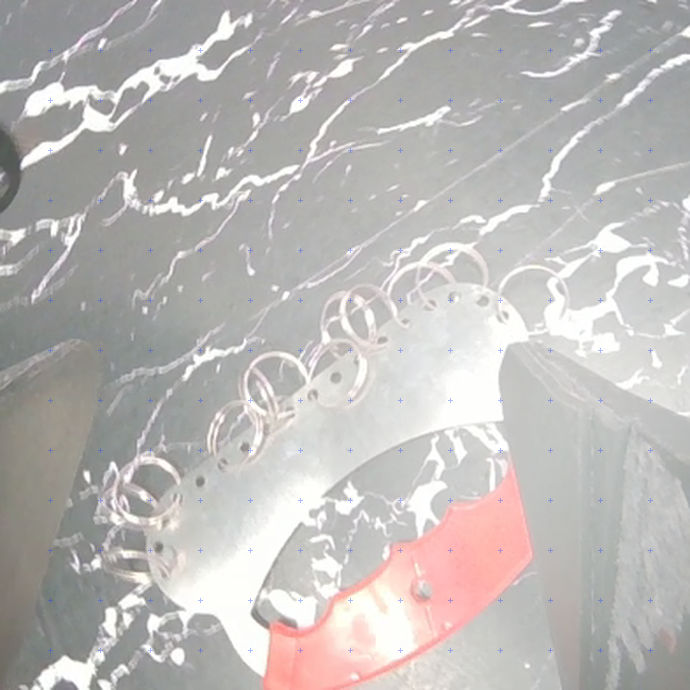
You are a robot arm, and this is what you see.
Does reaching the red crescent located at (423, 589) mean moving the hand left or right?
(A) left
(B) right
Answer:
B
